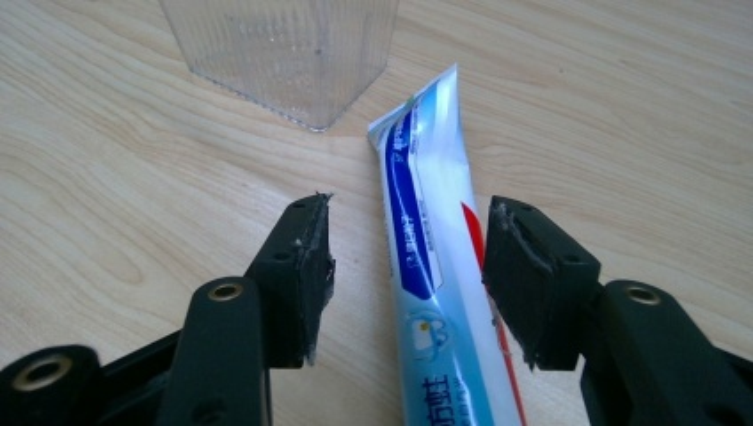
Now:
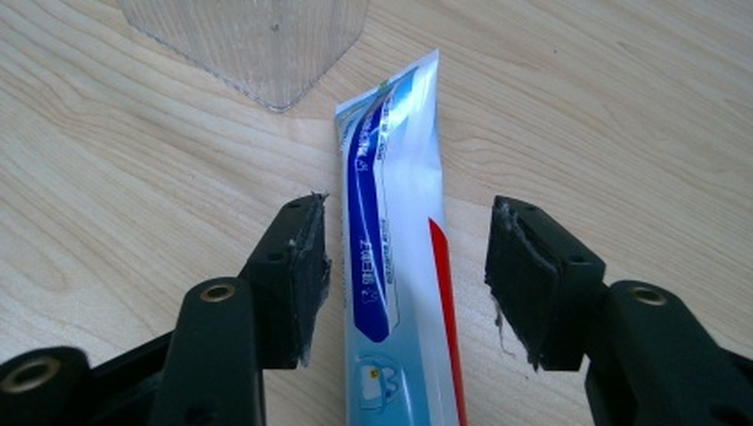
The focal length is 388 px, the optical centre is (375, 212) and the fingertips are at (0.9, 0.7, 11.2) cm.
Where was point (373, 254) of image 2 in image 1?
[414, 228]
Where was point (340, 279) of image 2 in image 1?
[385, 252]
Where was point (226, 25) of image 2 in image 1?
[270, 67]
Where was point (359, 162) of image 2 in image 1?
[395, 155]
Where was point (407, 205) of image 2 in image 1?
[440, 189]
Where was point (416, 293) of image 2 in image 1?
[456, 261]
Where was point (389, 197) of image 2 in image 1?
[424, 183]
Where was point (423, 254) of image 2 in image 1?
[459, 230]
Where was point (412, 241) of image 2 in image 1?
[448, 219]
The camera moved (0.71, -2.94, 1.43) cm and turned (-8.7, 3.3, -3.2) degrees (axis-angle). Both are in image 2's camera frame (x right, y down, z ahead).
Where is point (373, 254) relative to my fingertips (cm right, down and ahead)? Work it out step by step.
Match in image 1: (414, 228)
Lens distortion: small
Corrected for the turn = (414, 228) rotated by (8.7, -3.3, 3.2) degrees = (392, 171)
Disparity in y = 171 - 254 = -83 px
Pixels from centre = 171 - 212 = -41 px
Depth = (focal length * move down - pixels from centre * move ahead) / disparity = (388 * (-2.94) - (-41) * 1.43) / (-83) = (-1140.72 - (-58.63)) / (-83) = -1082.09 / (-83) = 13.0 cm
Right of the camera = (x - centre x) * depth / focal length = (373 - 375) * 13.0 / 388 = -0.1 cm
Down from the camera = (y - centre y) * depth / focal length = (254 - 212) * 13.0 / 388 = 1.4 cm
From the fingertips = (right, down, depth) - fingertips = (-0.1, 1.4, 13.0) - (0.9, 0.7, 11.2) = (-1.0, 0.7, 1.8) cm
Between the fingers? maybe
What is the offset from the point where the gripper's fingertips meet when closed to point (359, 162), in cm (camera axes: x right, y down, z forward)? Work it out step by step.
Match in image 1: (395, 155)
Lens distortion: small
Corrected for the turn = (395, 155) rotated by (8.7, -3.3, 3.2) degrees = (378, 94)
Disparity in y = 94 - 162 = -68 px
Pixels from centre = 94 - 212 = -118 px
Depth = (focal length * move down - pixels from centre * move ahead) / disparity = (388 * (-2.94) - (-118) * 1.43) / (-68) = (-1140.72 - (-168.74)) / (-68) = -971.98 / (-68) = 14.3 cm
Right of the camera = (x - centre x) * depth / focal length = (359 - 375) * 14.3 / 388 = -0.6 cm
Down from the camera = (y - centre y) * depth / focal length = (162 - 212) * 14.3 / 388 = -1.8 cm
From the fingertips = (right, down, depth) - fingertips = (-0.6, -1.8, 14.3) - (0.9, 0.7, 11.2) = (-1.5, -2.5, 3.1) cm
Between the fingers? no
